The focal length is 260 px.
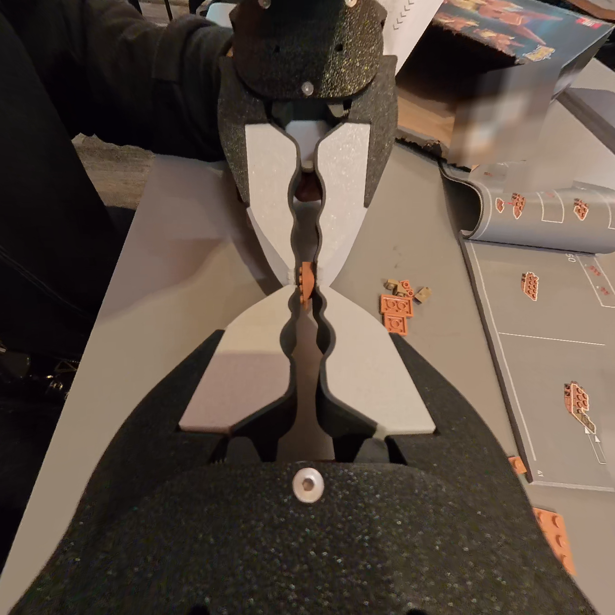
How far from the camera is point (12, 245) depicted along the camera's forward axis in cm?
14.0

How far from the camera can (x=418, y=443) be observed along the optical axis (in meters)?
0.061

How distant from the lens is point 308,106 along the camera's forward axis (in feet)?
0.442

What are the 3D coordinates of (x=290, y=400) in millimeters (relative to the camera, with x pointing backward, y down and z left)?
(-72, 26, 5)

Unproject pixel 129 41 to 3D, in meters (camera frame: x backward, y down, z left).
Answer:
(-0.216, -0.222, 0.148)

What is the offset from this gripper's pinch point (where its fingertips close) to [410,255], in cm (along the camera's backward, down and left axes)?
(-8.3, -3.6, -9.1)

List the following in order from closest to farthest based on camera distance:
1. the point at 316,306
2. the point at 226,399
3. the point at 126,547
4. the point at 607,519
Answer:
the point at 126,547
the point at 226,399
the point at 316,306
the point at 607,519

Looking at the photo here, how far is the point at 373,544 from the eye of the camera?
43mm

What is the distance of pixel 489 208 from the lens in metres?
0.211

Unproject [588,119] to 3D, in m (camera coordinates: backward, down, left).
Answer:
(-0.382, -0.278, -0.417)

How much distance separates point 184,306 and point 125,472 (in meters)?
0.146

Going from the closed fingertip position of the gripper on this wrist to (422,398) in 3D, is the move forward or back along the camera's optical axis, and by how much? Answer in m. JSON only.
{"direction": "back", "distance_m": 0.073}

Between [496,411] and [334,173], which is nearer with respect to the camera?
[334,173]

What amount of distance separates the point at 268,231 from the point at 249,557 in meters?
0.129

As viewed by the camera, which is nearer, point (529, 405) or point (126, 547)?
point (126, 547)

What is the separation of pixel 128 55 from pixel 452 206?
1.057ft

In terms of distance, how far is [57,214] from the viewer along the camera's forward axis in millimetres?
174

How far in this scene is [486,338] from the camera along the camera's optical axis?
0.193 meters

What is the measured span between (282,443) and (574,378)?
204mm

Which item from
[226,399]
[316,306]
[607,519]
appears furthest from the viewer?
[607,519]

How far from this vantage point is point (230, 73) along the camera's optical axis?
129 millimetres

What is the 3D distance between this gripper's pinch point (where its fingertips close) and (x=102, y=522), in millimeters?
115

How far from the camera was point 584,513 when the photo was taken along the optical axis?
0.469 feet

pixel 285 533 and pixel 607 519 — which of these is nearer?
pixel 285 533

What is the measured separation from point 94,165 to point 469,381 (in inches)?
78.87

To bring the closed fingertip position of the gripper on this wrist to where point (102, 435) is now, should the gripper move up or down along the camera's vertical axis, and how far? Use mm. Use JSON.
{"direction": "down", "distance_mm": 81}
